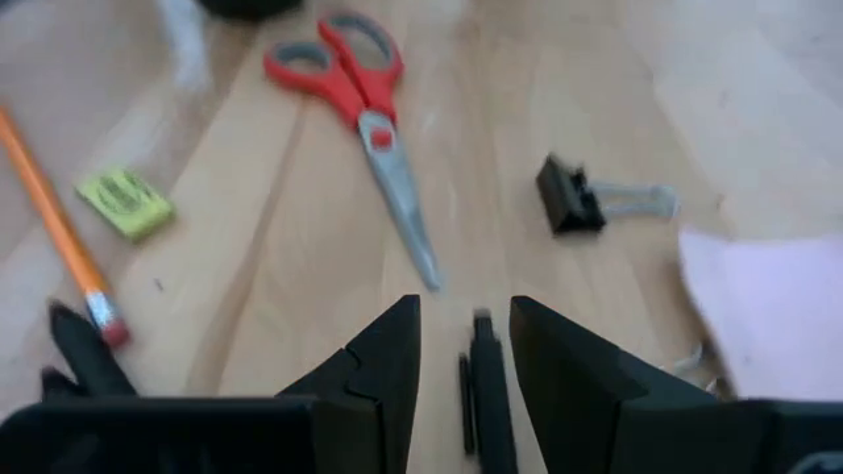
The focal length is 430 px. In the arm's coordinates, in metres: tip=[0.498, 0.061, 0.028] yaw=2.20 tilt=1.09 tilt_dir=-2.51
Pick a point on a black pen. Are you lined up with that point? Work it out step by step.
Black pen: pixel (481, 387)
Going straight down, the gripper lands at: (458, 365)
Error right in the picture ≈ 0.006 m
Error up in the picture ≈ -0.009 m
Picture right, in the arm's axes = (cos(yaw), sin(yaw)) = (cos(2.20), sin(2.20)) = (-0.589, 0.808)
Picture up, in the arm's axes = (-sin(yaw), cos(yaw)) = (-0.808, -0.589)
Move = error right · picture right + error up · picture up = 0.006 · (-0.589, 0.808) + (-0.009) · (-0.808, -0.589) = (0.004, 0.010) m
Target = tip + move = (0.498, 0.061) + (0.004, 0.010) = (0.502, 0.071) m
Length of the move = √(0.004² + 0.010²) = 0.011 m
Lined up (within 0.02 m)? 0.011 < 0.02, so yes
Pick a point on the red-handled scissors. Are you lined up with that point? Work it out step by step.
Red-handled scissors: pixel (352, 91)
Going straight down, the gripper lands at: (458, 365)
Error right in the picture ≈ -0.047 m
Error up in the picture ≈ 0.141 m
Picture right, in the arm's axes = (cos(yaw), sin(yaw)) = (cos(2.20), sin(2.20)) = (-0.589, 0.808)
Picture up, in the arm's axes = (-sin(yaw), cos(yaw)) = (-0.808, -0.589)
Move = error right · picture right + error up · picture up = -0.047 · (-0.589, 0.808) + 0.141 · (-0.808, -0.589) = (-0.086, -0.121) m
Target = tip + move = (0.498, 0.061) + (-0.086, -0.121) = (0.412, -0.060) m
Length of the move = √((-0.086)² + (-0.121)²) = 0.148 m
Lined up (within 0.02 m)? 0.148 ≥ 0.02, so no
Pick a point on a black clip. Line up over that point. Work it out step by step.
Black clip: pixel (571, 198)
Going straight down, the gripper lands at: (458, 365)
Error right in the picture ≈ 0.047 m
Error up in the picture ≈ 0.062 m
Picture right, in the arm's axes = (cos(yaw), sin(yaw)) = (cos(2.20), sin(2.20)) = (-0.589, 0.808)
Picture up, in the arm's axes = (-sin(yaw), cos(yaw)) = (-0.808, -0.589)
Move = error right · picture right + error up · picture up = 0.047 · (-0.589, 0.808) + 0.062 · (-0.808, -0.589) = (-0.078, 0.001) m
Target = tip + move = (0.498, 0.061) + (-0.078, 0.001) = (0.420, 0.062) m
Length of the move = √((-0.078)² + 0.001²) = 0.078 m
Lined up before the move (within 0.02 m)? 0.078 ≥ 0.02, so no
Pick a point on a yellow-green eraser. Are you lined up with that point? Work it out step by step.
Yellow-green eraser: pixel (123, 202)
Going straight down, the gripper lands at: (458, 365)
Error right in the picture ≈ -0.132 m
Error up in the picture ≈ 0.064 m
Picture right, in the arm's axes = (cos(yaw), sin(yaw)) = (cos(2.20), sin(2.20)) = (-0.589, 0.808)
Picture up, in the arm's axes = (-sin(yaw), cos(yaw)) = (-0.808, -0.589)
Move = error right · picture right + error up · picture up = -0.132 · (-0.589, 0.808) + 0.064 · (-0.808, -0.589) = (0.026, -0.144) m
Target = tip + move = (0.498, 0.061) + (0.026, -0.144) = (0.524, -0.083) m
Length of the move = √(0.026² + (-0.144)²) = 0.146 m
Lined up (within 0.02 m)? 0.146 ≥ 0.02, so no
